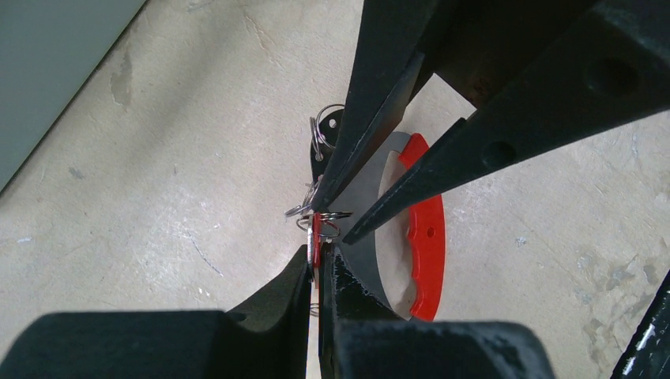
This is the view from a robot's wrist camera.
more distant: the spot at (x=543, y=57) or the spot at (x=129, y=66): The spot at (x=129, y=66).
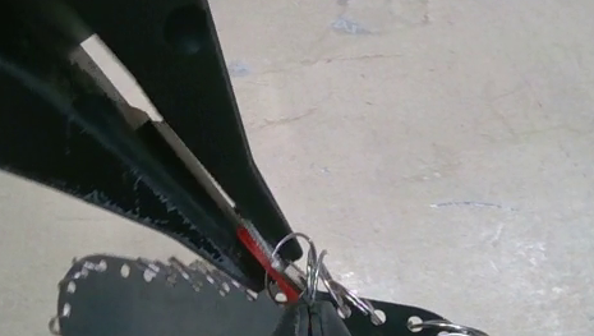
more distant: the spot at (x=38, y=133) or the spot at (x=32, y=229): The spot at (x=32, y=229).
